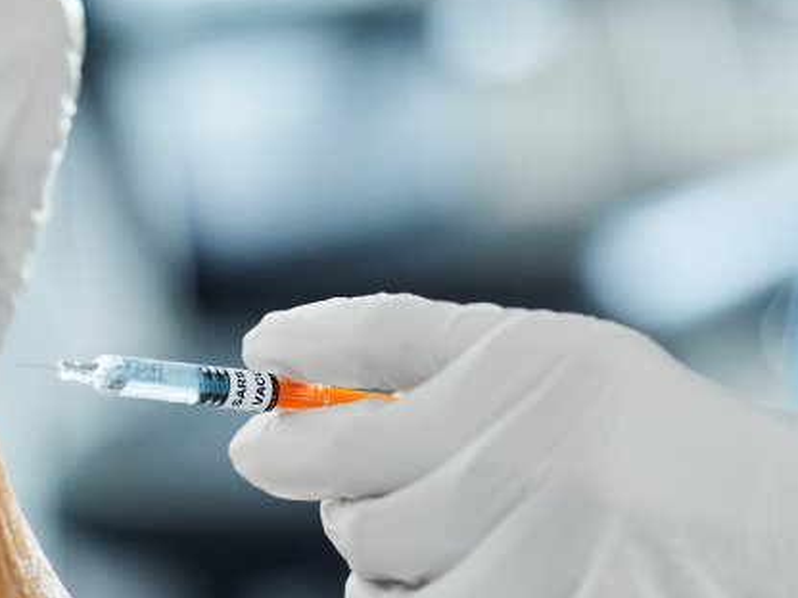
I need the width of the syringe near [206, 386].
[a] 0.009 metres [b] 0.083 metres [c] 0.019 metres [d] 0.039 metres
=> [a]
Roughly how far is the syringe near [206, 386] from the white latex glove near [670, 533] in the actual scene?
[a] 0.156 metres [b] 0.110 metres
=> [b]
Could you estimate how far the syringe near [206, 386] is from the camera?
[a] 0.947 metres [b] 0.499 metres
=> [b]
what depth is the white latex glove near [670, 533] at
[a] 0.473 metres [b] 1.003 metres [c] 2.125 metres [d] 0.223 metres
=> [a]
